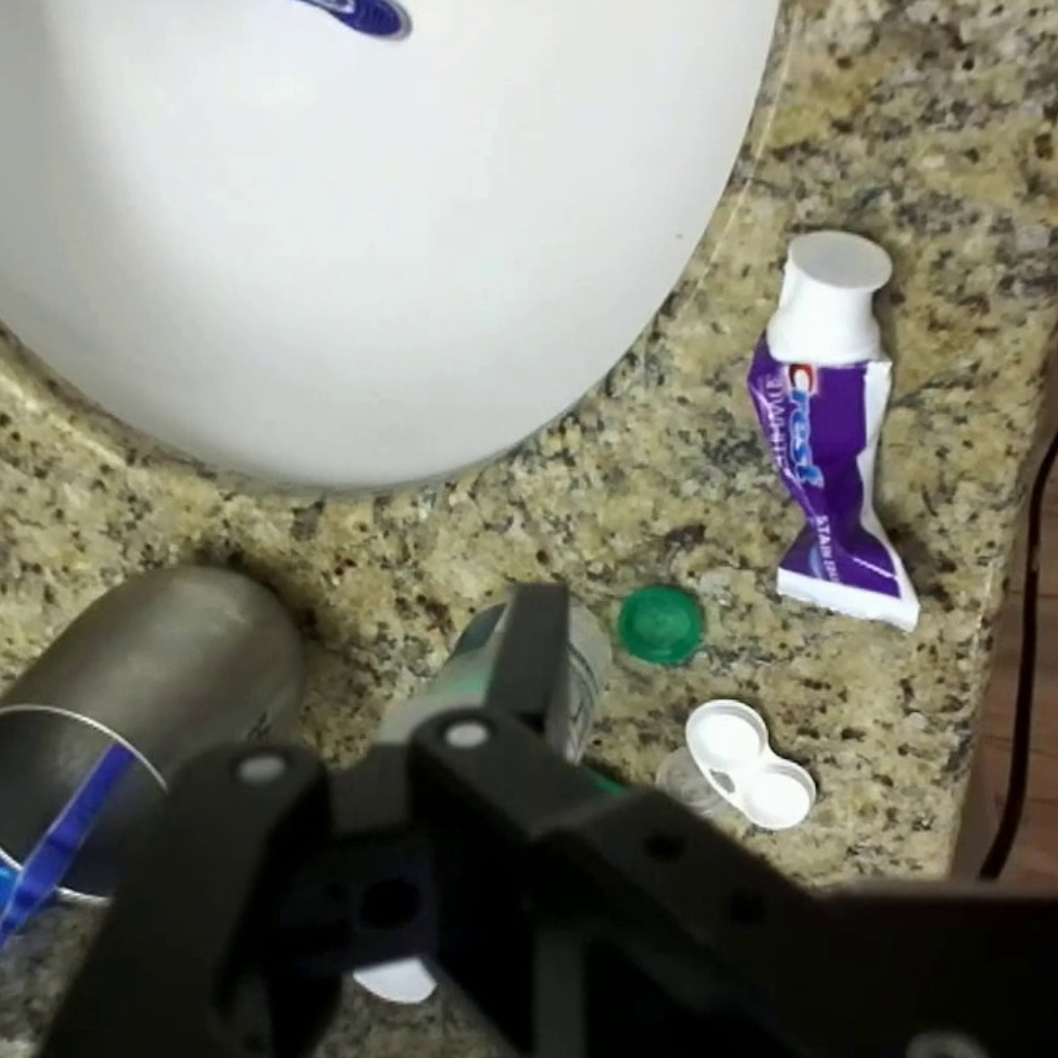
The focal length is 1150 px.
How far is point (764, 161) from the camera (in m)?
0.362
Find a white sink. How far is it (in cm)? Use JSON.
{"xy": [352, 277], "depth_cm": 41.9}
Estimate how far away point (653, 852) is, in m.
0.092
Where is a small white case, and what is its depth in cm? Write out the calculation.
Location: (752, 766)
Opposite edges: (698, 708), (797, 824)
Apparent span = sqrt((797 - 698)^2 + (824 - 708)^2) = 153 px
True span: about 6.3 cm
Distance = focal length * true span / apparent span = 1150 * 6.3 / 153 = 47.4 cm
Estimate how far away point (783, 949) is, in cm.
8.1
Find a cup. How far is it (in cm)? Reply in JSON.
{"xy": [202, 665], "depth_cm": 41.8}
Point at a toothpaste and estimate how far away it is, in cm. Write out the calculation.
Location: (825, 446)
Opposite edges: (814, 232), (842, 613)
Apparent span = sqrt((842 - 814)^2 + (613 - 232)^2) = 382 px
True span: about 13.2 cm
Distance = focal length * true span / apparent span = 1150 * 13.2 / 382 = 39.7 cm
